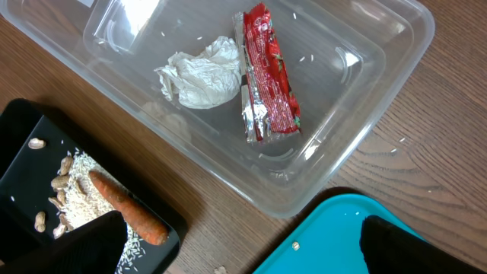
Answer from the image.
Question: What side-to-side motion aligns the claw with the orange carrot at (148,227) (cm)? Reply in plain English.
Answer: To be in line with the orange carrot, the fingertips should slide 11.2 cm to the left.

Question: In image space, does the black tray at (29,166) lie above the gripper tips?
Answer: Yes.

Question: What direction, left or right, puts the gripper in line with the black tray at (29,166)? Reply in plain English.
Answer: Relative to the end effector, the black tray falls on the left.

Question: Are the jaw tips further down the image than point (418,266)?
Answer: No.

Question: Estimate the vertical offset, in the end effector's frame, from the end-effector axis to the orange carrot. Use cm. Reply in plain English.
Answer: The up/down offset of the orange carrot from the tool axis, in the end effector's frame, is 14.9 cm down.

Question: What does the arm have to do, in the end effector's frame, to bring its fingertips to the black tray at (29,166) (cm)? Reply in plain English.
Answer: In the gripper's own frame, the offset from the fingertips to the black tray at (29,166) is 29.3 cm to the left, 11.0 cm down and 21.1 cm forward.

